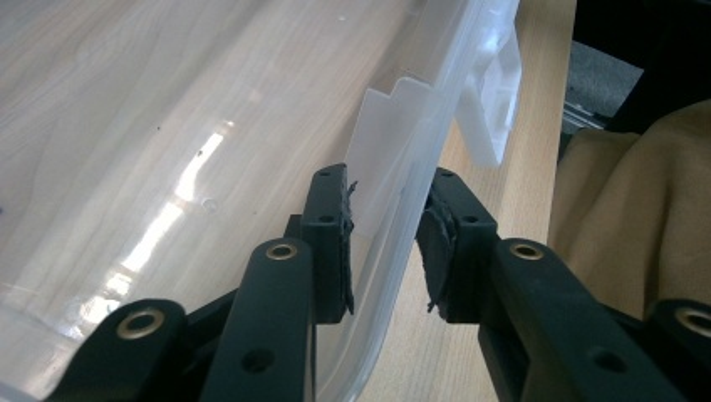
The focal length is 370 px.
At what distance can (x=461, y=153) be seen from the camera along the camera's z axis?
22.1 cm

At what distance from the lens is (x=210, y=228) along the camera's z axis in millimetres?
170

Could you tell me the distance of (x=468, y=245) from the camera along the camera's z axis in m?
0.080

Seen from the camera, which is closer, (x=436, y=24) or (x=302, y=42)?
(x=302, y=42)

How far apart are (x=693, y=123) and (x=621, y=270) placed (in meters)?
0.135

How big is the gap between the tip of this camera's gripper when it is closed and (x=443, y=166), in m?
0.117

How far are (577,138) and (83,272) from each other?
1.187 feet

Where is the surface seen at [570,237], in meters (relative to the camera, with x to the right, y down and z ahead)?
(0.143, 0.024, 0.240)

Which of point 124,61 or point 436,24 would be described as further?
point 436,24

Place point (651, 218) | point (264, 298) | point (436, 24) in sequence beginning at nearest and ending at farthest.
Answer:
point (264, 298)
point (651, 218)
point (436, 24)

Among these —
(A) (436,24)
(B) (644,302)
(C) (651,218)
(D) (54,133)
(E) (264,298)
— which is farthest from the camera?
(A) (436,24)

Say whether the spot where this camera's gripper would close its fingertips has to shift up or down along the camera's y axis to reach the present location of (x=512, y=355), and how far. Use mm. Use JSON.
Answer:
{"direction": "down", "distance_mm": 35}

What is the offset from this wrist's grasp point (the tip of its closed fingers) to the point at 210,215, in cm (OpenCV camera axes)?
(-7.4, 1.1, 6.5)

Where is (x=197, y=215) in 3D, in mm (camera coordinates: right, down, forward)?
(-75, 7, 172)

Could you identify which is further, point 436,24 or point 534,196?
point 436,24

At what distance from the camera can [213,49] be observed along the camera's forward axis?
0.219 metres

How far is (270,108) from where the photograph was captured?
20.7cm

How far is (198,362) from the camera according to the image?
0.206 feet

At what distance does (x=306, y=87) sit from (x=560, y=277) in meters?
0.186

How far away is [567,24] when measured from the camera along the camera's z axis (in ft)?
1.009

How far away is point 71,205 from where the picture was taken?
0.533ft

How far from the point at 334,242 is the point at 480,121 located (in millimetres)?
79

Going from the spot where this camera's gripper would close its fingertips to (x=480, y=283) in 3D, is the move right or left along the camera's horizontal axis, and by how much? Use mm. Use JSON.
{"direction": "right", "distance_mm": 24}

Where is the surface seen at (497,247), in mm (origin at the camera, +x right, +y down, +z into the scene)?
(30, 10, 77)

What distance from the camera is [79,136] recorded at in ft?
0.583

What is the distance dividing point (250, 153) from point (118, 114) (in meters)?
0.071

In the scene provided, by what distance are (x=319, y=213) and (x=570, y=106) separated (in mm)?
1403
